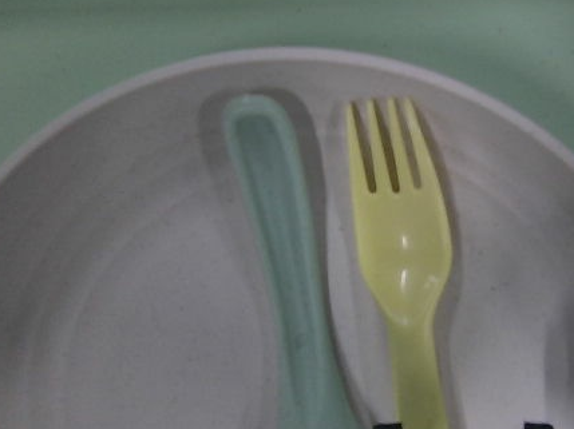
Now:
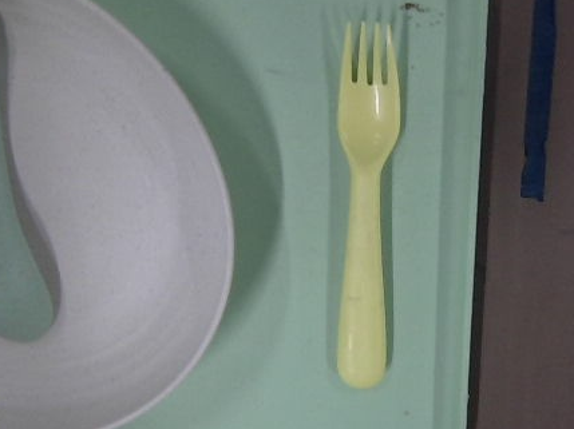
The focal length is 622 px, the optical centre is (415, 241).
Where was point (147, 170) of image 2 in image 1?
[527, 342]
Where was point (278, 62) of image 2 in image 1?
out of view
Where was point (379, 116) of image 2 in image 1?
out of view
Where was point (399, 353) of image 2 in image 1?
out of view
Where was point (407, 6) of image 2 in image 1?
out of view
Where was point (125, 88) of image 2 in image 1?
[511, 228]
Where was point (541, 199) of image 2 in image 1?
out of view
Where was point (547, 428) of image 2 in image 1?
out of view
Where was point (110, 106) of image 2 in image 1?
[484, 254]
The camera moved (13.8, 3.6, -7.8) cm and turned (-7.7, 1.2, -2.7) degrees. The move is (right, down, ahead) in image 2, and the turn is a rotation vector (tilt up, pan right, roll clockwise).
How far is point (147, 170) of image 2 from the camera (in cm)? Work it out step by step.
Same point in image 1: (527, 342)
Lens distortion: small
With the camera's turn undone = (527, 342) rotated by (7.7, -1.2, 2.7) degrees = (509, 262)
Disparity in x = 509 - 147 = 362 px
Pixels from centre = 509 - 415 = 94 px
Depth = (focal length × move right - pixels from centre × move ahead) / disparity = (622 × 13.8 - 94 × (-7.8)) / 362 = (8583.6 - (-733.2)) / 362 = 9316.8 / 362 = 25.7 cm
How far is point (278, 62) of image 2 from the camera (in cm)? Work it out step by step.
Same point in image 1: out of view, so can't triangulate
Estimated depth ≈ 24.9 cm
